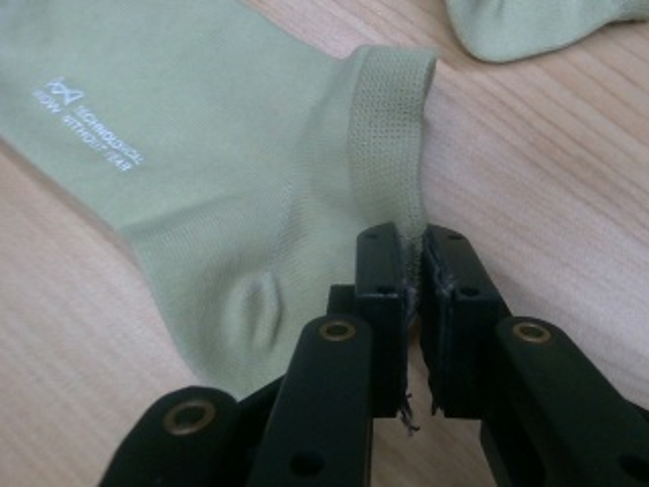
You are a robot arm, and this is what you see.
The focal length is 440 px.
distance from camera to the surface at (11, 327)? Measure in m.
0.126 m
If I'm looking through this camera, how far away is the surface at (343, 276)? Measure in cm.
9.8 cm
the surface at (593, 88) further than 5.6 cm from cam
yes
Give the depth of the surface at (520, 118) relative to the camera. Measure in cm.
12.2 cm
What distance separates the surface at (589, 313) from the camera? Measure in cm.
10.7 cm
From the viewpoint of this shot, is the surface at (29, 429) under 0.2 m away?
yes
